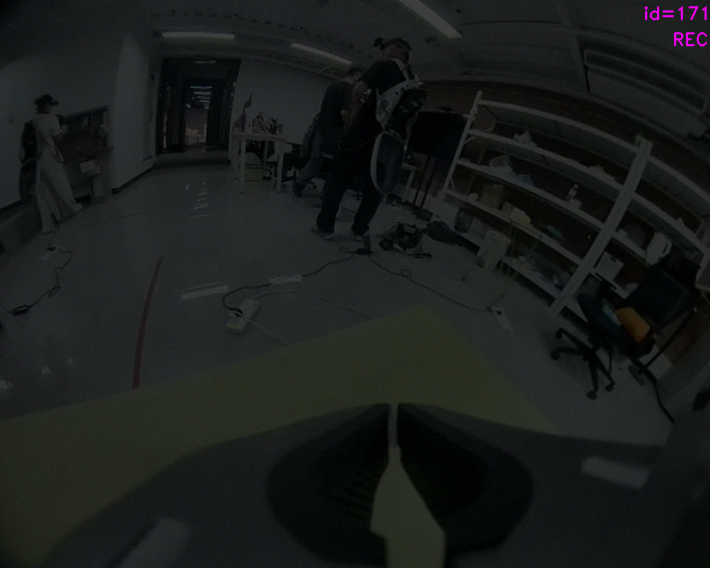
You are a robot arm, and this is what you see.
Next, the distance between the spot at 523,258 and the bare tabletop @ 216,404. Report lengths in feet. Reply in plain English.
My estimate is 8.9 feet.
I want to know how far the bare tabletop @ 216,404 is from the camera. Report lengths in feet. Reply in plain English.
About 0.8 feet from the camera.
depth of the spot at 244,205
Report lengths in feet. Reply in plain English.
7.1 feet from the camera.
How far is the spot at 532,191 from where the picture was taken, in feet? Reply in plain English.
Maybe 5.4 feet.
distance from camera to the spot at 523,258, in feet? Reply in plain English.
Approximately 6.3 feet.
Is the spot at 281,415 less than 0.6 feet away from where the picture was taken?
No.
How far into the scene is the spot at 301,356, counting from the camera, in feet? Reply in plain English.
I'd estimate 1.0 feet.
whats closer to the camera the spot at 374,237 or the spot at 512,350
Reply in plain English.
The closer one is the spot at 512,350.
